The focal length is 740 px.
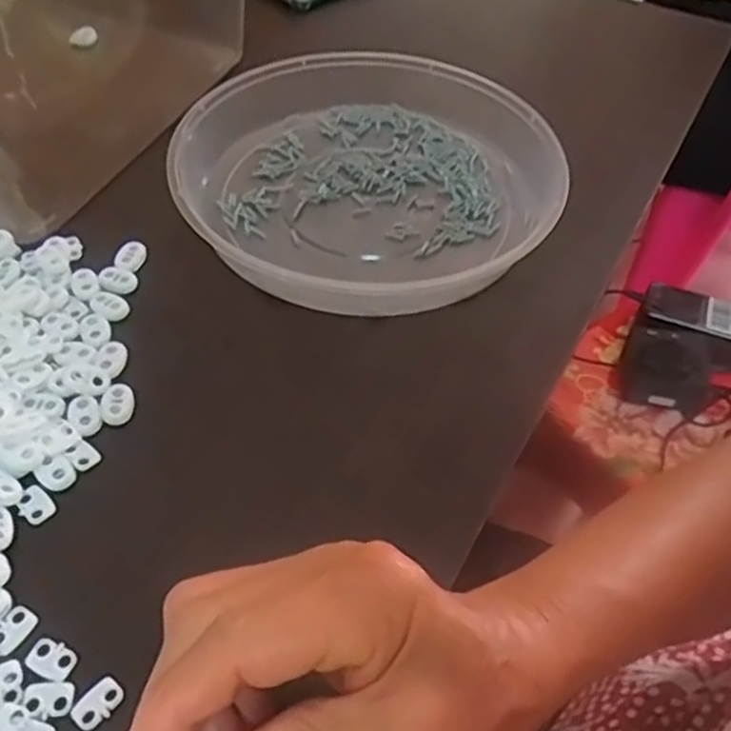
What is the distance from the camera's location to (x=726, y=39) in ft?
2.16

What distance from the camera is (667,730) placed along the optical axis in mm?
329

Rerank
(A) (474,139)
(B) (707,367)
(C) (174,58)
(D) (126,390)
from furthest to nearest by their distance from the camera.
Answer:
(B) (707,367) → (C) (174,58) → (A) (474,139) → (D) (126,390)

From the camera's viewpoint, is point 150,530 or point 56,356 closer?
point 150,530

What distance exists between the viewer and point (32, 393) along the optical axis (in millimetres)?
365

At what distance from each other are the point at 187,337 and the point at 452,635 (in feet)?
0.80

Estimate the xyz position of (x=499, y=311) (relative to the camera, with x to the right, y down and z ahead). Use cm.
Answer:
(7.5, -3.0, 41.4)

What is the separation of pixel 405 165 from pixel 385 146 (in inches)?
1.07

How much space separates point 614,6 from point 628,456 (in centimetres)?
43.1

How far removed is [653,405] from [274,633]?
0.66 metres

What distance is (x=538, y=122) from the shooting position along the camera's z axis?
48.0 cm

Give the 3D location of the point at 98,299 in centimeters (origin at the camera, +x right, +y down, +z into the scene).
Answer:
(-14.8, -3.7, 41.1)

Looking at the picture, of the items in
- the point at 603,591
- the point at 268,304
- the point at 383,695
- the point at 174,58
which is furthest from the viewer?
the point at 174,58

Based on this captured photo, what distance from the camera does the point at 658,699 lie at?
35.1 centimetres

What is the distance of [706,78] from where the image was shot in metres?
0.69

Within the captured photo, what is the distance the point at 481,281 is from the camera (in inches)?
15.75

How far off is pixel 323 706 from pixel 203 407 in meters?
0.20

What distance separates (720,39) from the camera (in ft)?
2.17

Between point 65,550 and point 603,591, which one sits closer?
point 603,591

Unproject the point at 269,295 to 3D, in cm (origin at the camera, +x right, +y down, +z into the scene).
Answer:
(-5.4, -3.9, 41.8)

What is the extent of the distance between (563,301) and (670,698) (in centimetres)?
20.9

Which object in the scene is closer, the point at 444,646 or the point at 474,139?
the point at 444,646

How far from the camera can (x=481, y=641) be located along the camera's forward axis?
0.688ft
